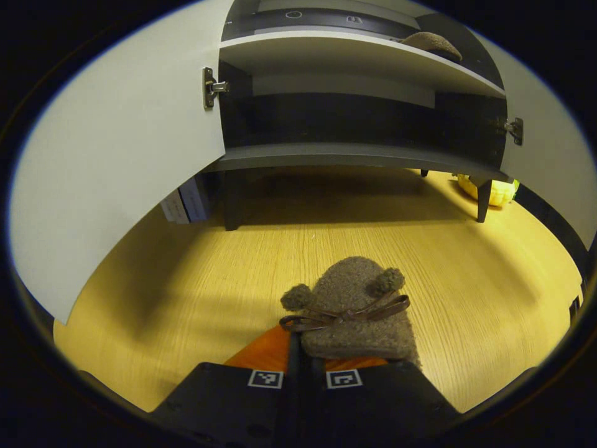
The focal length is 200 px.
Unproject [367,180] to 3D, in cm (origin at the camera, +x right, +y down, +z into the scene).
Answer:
(16.1, -11.7, 43.4)

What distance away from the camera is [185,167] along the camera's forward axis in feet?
0.482

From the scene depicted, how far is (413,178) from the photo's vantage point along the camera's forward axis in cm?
44.5

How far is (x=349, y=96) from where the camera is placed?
365 millimetres

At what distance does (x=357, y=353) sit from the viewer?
0.267ft

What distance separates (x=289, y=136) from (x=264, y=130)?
4.80 inches

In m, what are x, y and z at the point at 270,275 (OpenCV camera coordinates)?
(-0.033, 0.068, 0.224)

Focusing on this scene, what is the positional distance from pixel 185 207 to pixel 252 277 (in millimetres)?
215

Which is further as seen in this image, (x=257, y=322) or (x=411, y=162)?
(x=411, y=162)

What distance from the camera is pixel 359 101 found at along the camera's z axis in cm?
37.1

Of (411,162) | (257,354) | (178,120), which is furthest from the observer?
(411,162)

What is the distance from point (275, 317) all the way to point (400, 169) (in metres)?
0.533

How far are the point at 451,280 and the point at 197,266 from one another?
0.332 meters

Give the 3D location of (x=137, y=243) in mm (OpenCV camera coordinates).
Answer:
(-308, 41, 286)

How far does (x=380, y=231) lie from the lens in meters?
0.276

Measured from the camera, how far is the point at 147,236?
304mm

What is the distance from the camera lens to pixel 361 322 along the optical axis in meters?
0.102

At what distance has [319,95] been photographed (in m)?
0.368

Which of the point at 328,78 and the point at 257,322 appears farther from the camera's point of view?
the point at 328,78

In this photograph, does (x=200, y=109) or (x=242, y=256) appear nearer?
(x=200, y=109)

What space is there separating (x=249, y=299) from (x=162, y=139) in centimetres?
19.1

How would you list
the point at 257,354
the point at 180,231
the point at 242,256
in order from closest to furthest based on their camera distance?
1. the point at 257,354
2. the point at 242,256
3. the point at 180,231

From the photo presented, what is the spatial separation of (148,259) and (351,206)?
362 millimetres
